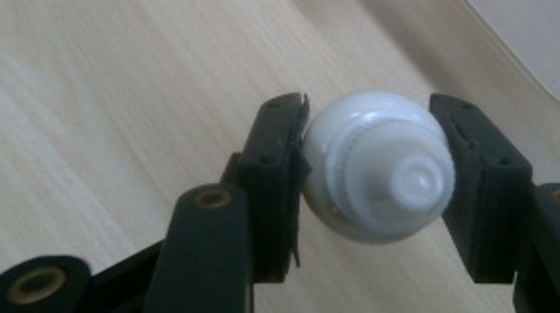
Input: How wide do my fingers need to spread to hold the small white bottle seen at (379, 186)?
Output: Probably around 25 millimetres.
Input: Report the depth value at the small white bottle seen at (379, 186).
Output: Roughly 70 millimetres.
